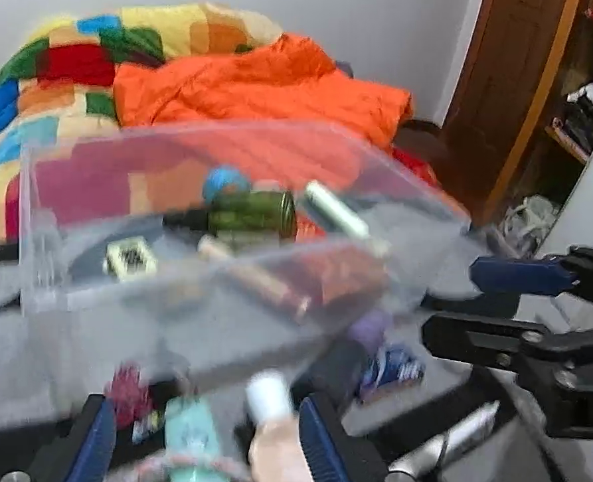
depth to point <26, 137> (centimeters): 52.9
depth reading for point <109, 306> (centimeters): 14.0
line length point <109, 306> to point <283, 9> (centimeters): 188.3
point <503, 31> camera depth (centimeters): 186.7
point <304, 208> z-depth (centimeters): 36.2
